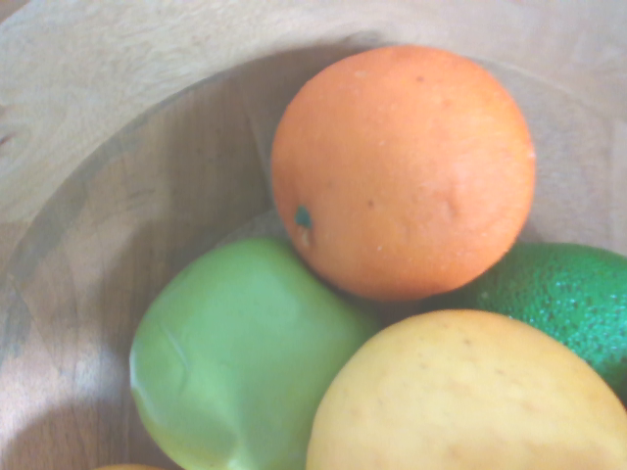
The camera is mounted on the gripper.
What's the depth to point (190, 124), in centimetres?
approximately 19.0 cm
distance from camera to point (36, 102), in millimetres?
approximately 169 mm
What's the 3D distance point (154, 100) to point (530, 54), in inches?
approximately 4.5 in
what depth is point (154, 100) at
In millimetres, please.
approximately 181 mm
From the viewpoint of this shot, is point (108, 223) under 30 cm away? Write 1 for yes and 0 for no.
1
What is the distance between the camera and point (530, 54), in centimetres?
approximately 18.3 cm
